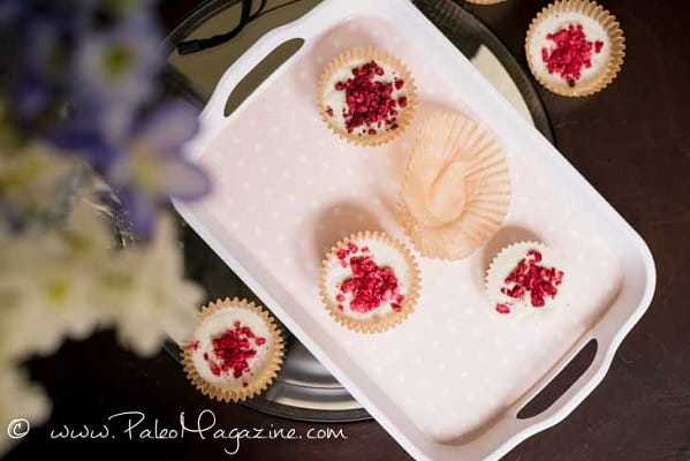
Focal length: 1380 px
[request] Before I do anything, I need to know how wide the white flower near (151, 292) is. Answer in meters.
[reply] It's about 0.059 m across.
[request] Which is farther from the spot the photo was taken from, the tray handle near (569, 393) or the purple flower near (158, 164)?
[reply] The tray handle is deeper.
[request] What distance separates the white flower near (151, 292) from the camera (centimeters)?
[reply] The camera is 57.8 cm from the white flower near (151, 292).
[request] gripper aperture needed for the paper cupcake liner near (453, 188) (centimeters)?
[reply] My estimate is 7.2 cm.
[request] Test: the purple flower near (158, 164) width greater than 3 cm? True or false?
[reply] True.
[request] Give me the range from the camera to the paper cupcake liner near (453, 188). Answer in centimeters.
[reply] Approximately 92.5 cm.
